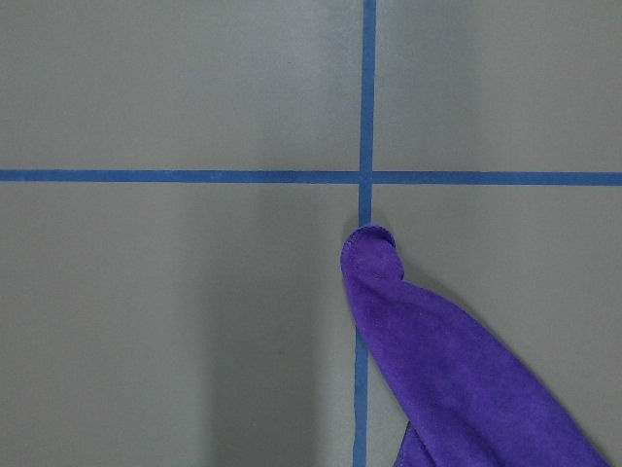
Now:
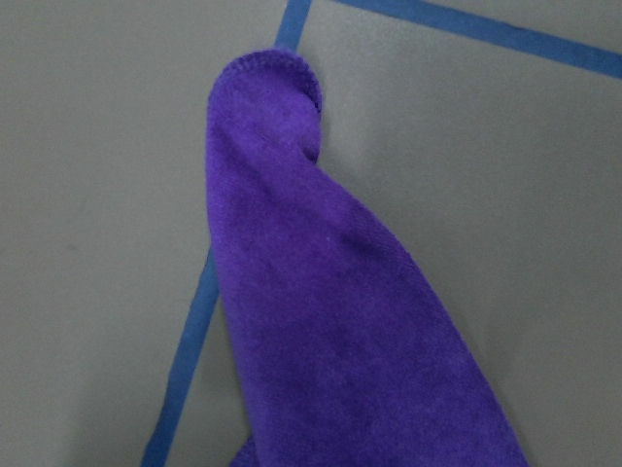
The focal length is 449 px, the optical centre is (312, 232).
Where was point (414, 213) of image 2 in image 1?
[459, 282]
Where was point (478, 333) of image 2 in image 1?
[513, 336]
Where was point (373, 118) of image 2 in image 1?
[421, 238]
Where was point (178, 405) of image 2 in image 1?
[364, 422]
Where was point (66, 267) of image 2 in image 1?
[280, 365]
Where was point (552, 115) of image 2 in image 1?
[516, 209]
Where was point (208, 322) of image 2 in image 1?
[366, 372]
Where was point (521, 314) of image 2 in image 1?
[533, 320]
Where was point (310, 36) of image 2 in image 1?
[374, 204]
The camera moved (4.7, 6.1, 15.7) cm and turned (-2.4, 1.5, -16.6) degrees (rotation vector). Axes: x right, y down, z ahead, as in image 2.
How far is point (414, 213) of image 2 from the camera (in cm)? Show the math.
Match in image 1: (459, 282)
Lens distortion: small
Corrected for the turn = (459, 282) rotated by (2.4, -1.5, 16.6) degrees = (428, 301)
Disparity in y = 301 - 213 = 88 px
Pixels from centre = 301 - 232 = 69 px
Depth = (focal length · move down - pixels from centre · move ahead) / disparity = (449 · 6.1 - 69 · 15.7) / 88 = (2738.9 - 1083.3) / 88 = 1655.6 / 88 = 18.8 cm
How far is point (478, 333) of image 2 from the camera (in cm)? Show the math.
Match in image 1: (513, 336)
Lens distortion: small
Corrected for the turn = (513, 336) rotated by (2.4, -1.5, 16.6) degrees = (463, 366)
Disparity in y = 366 - 333 = 33 px
Pixels from centre = 366 - 232 = 134 px
Depth = (focal length · move down - pixels from centre · move ahead) / disparity = (449 · 6.1 - 134 · 15.7) / 33 = (2738.9 - 2103.8) / 33 = 635.1 / 33 = 19.2 cm
